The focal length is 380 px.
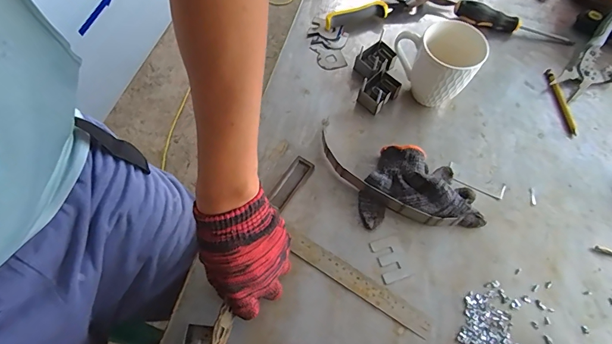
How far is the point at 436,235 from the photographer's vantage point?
0.496 metres

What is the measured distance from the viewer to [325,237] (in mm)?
486

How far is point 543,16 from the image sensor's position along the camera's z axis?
26.64 inches

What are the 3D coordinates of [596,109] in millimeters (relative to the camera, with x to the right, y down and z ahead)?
(450, -96, 595)

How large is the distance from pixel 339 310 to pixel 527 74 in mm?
478

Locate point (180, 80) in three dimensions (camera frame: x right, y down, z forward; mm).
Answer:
(-499, -362, 1521)

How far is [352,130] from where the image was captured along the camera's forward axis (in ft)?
1.837

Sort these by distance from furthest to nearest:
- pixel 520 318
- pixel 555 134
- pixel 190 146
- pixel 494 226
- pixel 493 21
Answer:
pixel 190 146 → pixel 493 21 → pixel 555 134 → pixel 494 226 → pixel 520 318

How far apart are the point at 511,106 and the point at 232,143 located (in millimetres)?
456

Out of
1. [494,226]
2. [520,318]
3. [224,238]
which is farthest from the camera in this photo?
[494,226]

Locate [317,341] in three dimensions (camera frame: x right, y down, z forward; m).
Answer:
(0.013, 0.193, 0.436)

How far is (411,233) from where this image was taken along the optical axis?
500 mm

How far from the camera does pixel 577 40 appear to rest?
0.645 meters

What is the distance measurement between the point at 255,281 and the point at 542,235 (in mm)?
381

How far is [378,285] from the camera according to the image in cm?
46.3

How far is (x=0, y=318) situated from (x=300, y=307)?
0.304 meters

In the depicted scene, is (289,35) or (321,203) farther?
(289,35)

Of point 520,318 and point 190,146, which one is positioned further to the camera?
point 190,146

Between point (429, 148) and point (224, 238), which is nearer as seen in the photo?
point (224, 238)

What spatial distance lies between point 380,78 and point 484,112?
0.543 ft

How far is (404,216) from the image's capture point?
506 mm

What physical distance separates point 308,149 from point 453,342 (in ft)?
0.981

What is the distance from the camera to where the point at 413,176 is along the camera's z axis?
49.5 cm
